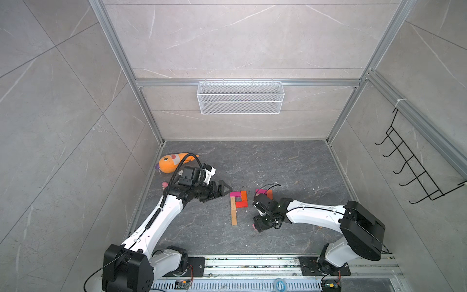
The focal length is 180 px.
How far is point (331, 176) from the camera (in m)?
1.051
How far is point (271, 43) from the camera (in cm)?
80.4
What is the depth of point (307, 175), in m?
1.058
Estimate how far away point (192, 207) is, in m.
0.922
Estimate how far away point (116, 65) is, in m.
0.837
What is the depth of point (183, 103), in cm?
104.5
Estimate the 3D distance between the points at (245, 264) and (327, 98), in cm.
97.7
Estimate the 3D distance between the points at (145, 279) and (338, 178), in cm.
104.2
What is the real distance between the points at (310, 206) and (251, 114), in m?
0.706
